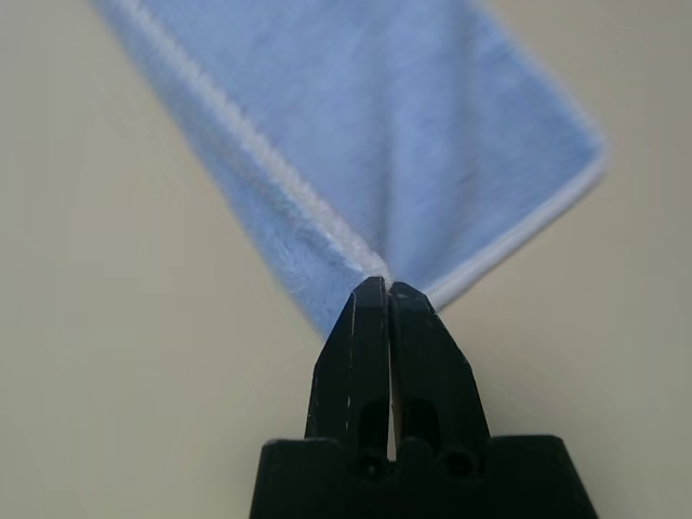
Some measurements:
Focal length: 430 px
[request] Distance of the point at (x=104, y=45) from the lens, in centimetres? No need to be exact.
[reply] Close to 21 centimetres.
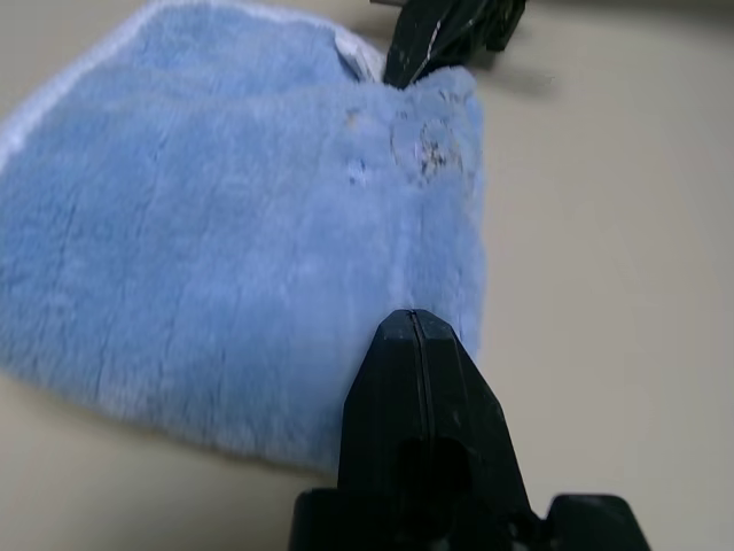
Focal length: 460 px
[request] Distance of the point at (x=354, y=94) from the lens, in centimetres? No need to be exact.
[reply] Close to 17 centimetres.
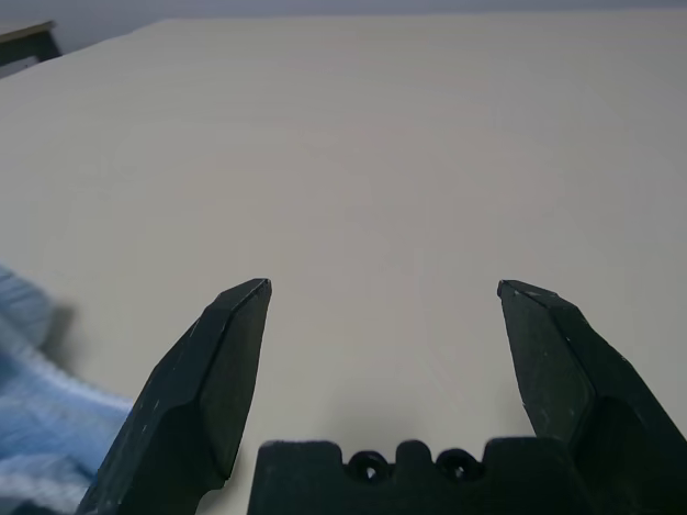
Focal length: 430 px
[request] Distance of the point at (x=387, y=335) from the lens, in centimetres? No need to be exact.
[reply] Close to 23 centimetres.
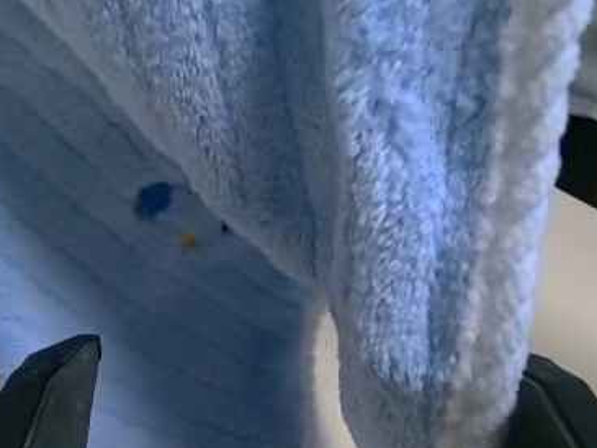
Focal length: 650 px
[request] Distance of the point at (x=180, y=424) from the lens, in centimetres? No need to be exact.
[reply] Close to 19 centimetres.
